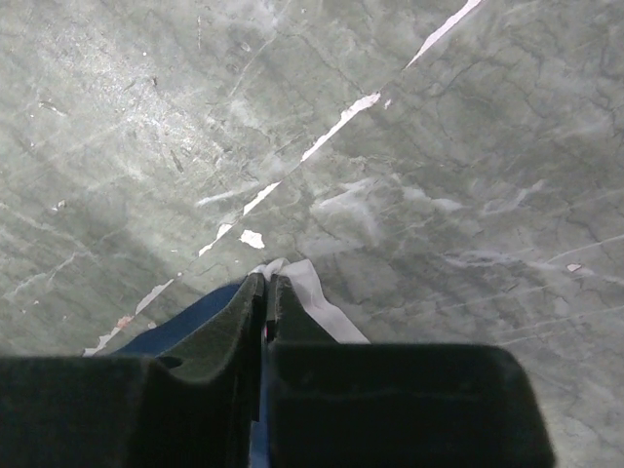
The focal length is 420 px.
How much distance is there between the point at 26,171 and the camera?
0.485ft

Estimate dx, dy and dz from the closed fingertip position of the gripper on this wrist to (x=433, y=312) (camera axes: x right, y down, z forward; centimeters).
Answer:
(5.7, 1.0, 0.4)

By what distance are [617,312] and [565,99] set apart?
7.4 centimetres

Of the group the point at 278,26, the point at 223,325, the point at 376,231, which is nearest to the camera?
the point at 223,325

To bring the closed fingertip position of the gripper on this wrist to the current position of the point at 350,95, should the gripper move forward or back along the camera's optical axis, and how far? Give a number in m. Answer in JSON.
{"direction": "back", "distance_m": 0.022}

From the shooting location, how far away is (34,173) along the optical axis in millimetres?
148

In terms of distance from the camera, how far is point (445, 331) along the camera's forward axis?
0.155 m

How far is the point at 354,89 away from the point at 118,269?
0.110 metres

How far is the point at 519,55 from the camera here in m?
0.118

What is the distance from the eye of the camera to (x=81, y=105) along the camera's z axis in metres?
0.136

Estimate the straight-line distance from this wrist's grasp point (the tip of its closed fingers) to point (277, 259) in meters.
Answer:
0.009

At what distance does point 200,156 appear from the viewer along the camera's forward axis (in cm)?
13.9

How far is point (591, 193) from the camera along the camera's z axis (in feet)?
0.427

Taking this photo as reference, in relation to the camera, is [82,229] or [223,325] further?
[82,229]

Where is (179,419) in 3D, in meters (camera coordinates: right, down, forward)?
(-0.013, 0.018, 0.041)

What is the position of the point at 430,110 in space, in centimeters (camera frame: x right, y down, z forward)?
(3.4, -3.6, 12.6)

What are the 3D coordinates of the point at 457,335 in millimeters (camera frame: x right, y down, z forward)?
(52, 36, 155)

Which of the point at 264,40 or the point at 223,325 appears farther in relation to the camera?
the point at 264,40

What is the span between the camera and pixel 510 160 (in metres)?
0.129

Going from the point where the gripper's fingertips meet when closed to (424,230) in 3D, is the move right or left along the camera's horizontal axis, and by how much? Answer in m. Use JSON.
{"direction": "right", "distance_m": 0.051}

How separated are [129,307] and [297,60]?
0.115 m

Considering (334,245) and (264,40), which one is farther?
(334,245)

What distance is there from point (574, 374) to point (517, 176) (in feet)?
0.259

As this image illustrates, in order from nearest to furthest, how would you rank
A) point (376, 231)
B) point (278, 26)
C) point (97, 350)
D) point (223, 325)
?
1. point (223, 325)
2. point (278, 26)
3. point (376, 231)
4. point (97, 350)

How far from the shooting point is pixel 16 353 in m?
0.185

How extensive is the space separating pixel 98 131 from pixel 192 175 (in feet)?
0.116
